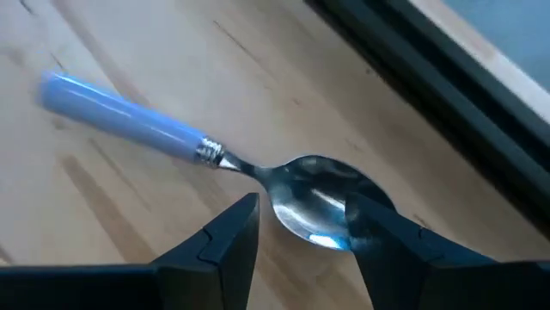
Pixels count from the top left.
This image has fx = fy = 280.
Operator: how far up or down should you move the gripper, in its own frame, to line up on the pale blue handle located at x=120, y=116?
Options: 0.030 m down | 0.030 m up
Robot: 0.030 m up
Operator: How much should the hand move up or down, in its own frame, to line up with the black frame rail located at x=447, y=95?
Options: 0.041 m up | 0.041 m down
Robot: 0.041 m up
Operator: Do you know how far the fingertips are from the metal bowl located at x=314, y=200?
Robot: 0.004 m
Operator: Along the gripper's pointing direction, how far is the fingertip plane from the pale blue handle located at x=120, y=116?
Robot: 0.022 m
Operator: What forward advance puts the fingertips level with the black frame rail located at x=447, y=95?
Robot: 0.007 m
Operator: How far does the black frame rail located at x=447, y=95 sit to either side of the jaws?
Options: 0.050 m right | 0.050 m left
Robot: 0.050 m right
